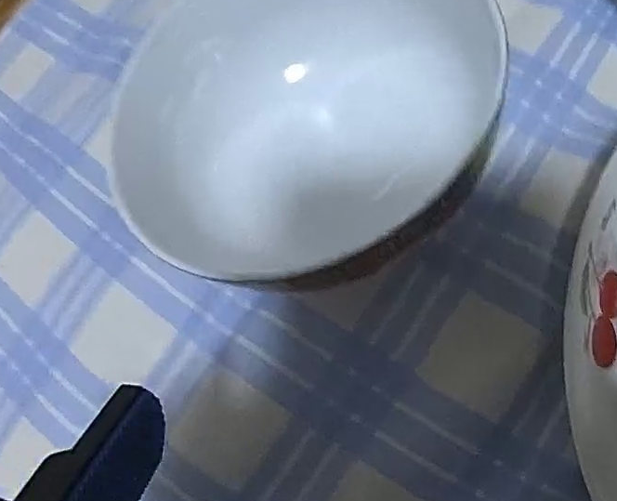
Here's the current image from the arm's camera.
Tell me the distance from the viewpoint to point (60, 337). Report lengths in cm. 18.2
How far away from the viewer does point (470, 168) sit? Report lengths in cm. 11.9
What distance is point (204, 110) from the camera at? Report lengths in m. 0.180
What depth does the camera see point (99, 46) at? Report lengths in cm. 23.9
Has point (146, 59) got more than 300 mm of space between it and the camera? no
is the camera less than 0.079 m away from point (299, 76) no
